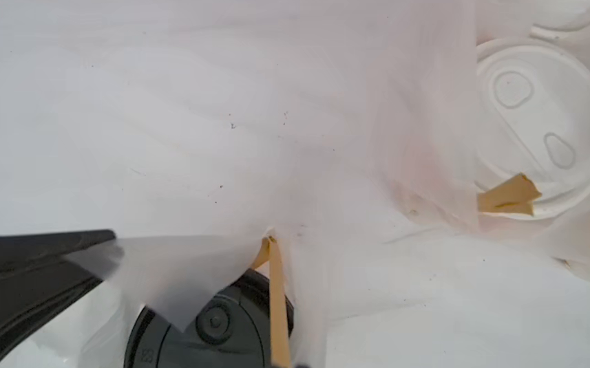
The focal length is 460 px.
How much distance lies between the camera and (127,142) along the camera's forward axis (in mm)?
419

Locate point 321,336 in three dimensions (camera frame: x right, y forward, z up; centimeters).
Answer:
(2.1, 39.2, -11.4)

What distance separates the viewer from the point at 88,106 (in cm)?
42.5

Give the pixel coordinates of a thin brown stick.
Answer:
[278, 303]

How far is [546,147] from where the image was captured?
22.6cm

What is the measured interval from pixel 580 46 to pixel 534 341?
0.240 metres

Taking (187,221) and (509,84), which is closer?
(509,84)

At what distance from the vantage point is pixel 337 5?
432mm

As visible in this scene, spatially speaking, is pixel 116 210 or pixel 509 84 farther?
pixel 116 210

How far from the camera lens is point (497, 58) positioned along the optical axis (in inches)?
9.23

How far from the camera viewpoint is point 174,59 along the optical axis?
429mm

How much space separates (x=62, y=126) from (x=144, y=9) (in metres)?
0.131

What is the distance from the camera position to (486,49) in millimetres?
243

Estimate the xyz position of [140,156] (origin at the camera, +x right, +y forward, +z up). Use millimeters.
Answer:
(-142, 417, 25)

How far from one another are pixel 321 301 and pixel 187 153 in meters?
0.169

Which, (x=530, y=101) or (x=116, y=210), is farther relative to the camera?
(x=116, y=210)

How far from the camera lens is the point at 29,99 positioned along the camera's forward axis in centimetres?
42.8

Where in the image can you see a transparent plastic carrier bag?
(154, 269)

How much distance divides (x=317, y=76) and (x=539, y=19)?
0.212m
